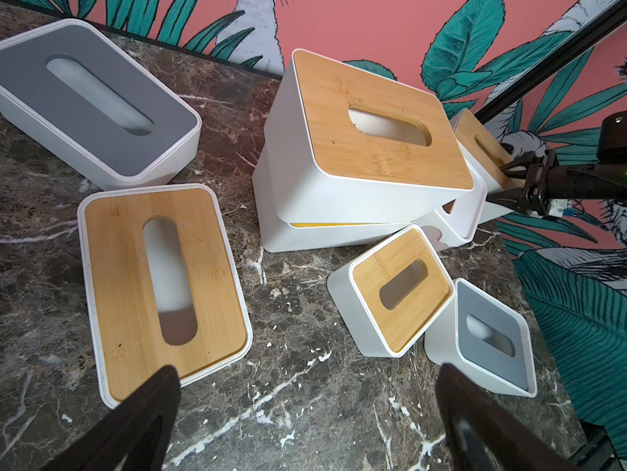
Along the camera's viewing axis, the surface at (0,214) is 246 millimetres out.
The surface at (0,332) and the surface at (16,131) differ in depth, and the closer of them is the surface at (0,332).
The range from the camera to the surface at (470,388) is 81 millimetres.
As far as I can tell, the surface at (130,76) is 292 millimetres from the camera.
Given the surface at (408,276) and the surface at (110,177), the farther one from the lens is the surface at (408,276).
